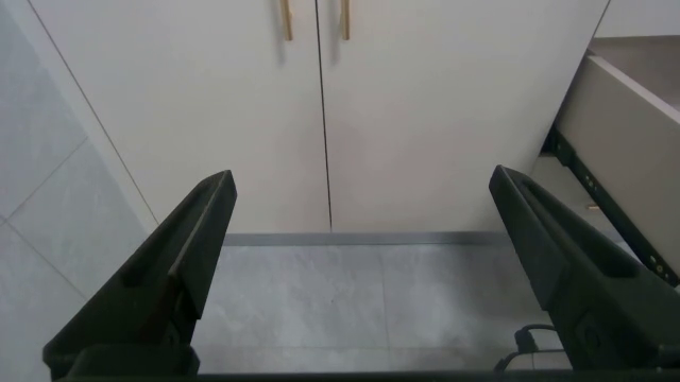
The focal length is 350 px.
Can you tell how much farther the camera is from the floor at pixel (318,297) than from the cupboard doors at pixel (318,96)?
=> approximately 11.0 in
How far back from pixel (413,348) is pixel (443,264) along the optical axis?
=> approximately 5.5 in
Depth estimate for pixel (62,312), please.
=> approximately 21.8 in
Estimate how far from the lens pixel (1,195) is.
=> approximately 17.9 in
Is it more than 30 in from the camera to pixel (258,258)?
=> yes
